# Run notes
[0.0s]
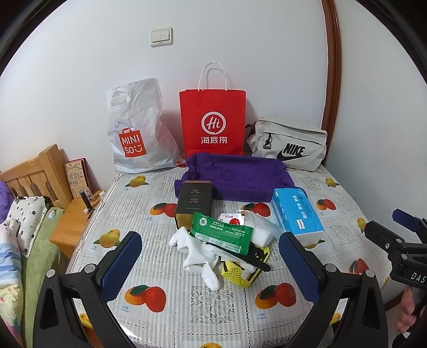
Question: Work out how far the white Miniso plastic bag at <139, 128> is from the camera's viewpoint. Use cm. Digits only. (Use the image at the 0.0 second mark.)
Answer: 45.3

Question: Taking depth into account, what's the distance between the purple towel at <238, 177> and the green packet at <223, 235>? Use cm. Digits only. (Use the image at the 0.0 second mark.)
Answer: 28.2

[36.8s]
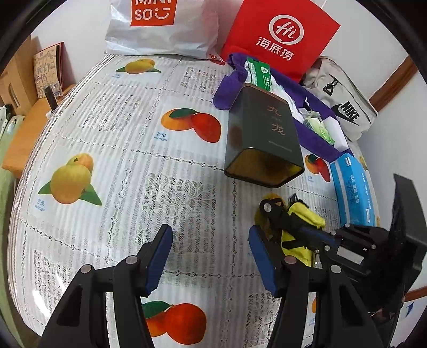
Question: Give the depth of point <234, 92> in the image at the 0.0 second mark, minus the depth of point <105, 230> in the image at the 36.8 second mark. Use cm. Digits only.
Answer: 35.5

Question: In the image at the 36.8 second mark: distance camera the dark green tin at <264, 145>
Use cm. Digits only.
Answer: 14.8

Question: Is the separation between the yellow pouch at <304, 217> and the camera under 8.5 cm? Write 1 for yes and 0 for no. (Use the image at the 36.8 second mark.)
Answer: 0

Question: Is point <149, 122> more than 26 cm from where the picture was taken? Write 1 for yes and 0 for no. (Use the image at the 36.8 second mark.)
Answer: 0

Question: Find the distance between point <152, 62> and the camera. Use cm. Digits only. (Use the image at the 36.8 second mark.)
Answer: 24.5

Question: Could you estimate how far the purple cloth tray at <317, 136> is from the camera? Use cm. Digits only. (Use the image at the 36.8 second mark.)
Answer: 24.8

